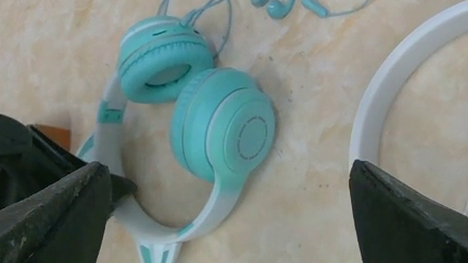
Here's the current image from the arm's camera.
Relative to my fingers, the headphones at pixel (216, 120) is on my left.
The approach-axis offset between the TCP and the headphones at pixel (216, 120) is 5 in.
